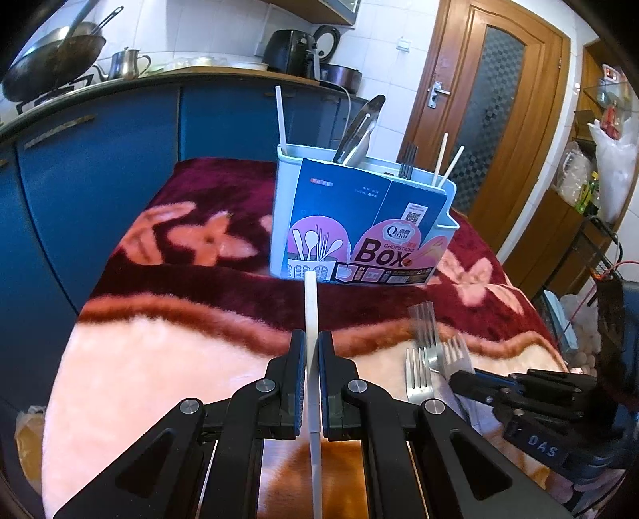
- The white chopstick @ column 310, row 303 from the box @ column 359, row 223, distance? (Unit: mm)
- about 88 millimeters
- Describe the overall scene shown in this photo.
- A robot gripper with black jaws reaches over a surface covered by a plush, flower-patterned blanket in a kitchen. A light blue utensil holder with a printed label stands on the blanket, with forks lying nearby and another robot arm at the right. Blue cabinets, white wall tiles and a wooden door fill the background.
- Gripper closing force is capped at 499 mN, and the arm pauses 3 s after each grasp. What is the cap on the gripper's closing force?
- 499 mN
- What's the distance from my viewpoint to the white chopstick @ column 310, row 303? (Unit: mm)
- about 131 millimeters
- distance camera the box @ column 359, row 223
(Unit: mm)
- about 189 millimeters
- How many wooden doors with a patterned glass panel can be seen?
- There is one wooden door with a patterned glass panel.
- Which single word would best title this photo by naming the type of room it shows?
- Kitchen
